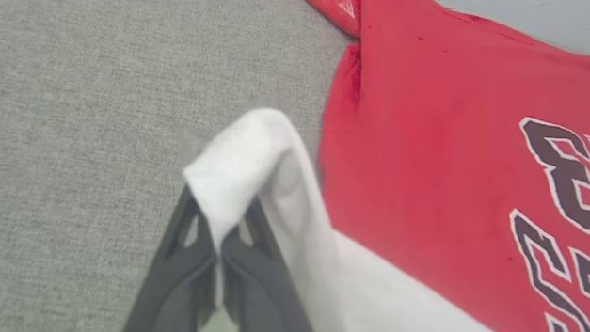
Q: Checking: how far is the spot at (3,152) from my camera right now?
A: 155 mm
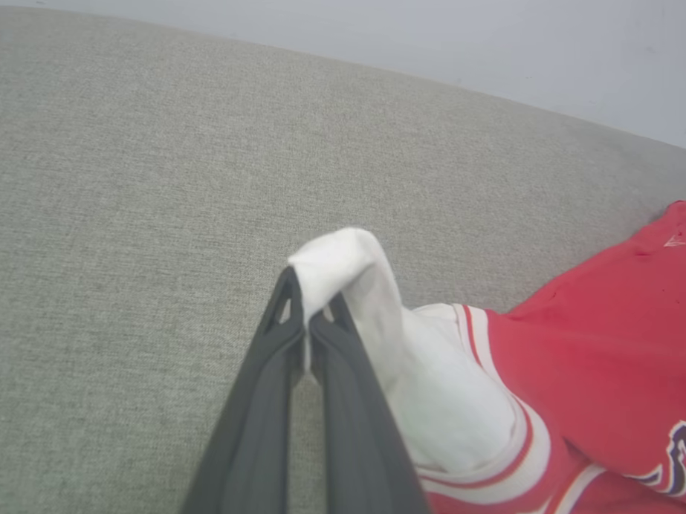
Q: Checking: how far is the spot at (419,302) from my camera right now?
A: 208 mm
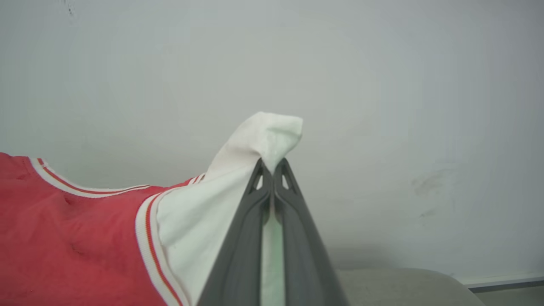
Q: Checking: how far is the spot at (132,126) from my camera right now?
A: 413 mm
